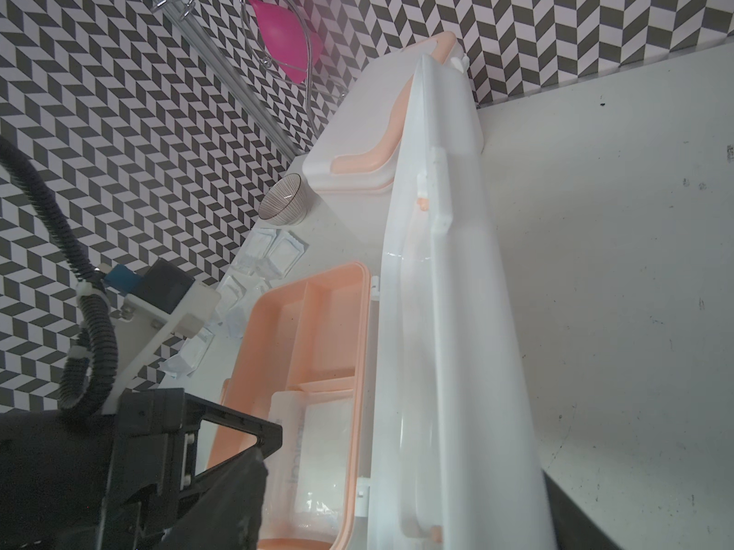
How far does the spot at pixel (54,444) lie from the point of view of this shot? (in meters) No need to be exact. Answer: 0.13 m
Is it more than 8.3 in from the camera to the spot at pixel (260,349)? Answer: yep
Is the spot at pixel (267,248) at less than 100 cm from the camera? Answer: yep
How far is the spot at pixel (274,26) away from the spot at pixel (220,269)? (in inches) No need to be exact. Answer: 19 in
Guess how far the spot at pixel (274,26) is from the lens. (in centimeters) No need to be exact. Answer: 51 cm
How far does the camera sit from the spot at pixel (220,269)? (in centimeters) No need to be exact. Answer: 73 cm
